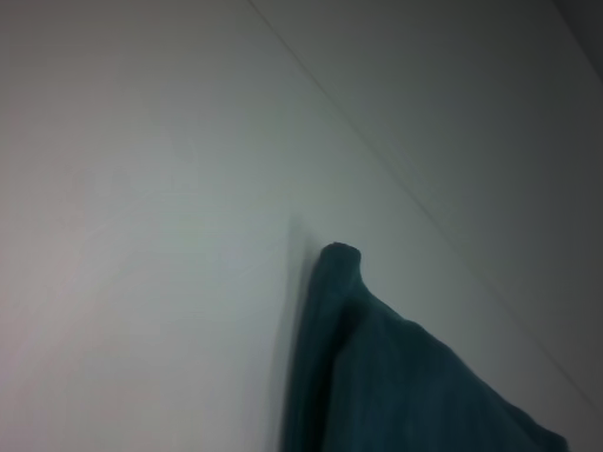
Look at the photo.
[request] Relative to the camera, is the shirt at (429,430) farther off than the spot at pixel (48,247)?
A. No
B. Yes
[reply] B.
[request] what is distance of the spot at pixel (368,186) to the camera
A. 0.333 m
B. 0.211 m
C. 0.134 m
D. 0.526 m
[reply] A.
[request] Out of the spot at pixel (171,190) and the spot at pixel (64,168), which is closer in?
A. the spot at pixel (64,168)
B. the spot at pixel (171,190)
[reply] A.
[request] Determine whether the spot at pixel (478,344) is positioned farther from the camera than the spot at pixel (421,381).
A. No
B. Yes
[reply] B.
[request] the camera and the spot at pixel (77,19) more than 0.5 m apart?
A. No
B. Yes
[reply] A.
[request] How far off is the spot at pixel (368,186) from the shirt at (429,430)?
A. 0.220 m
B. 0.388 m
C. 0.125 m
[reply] C.
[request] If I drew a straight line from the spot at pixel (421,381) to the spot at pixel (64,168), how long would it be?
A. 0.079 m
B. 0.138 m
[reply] B.
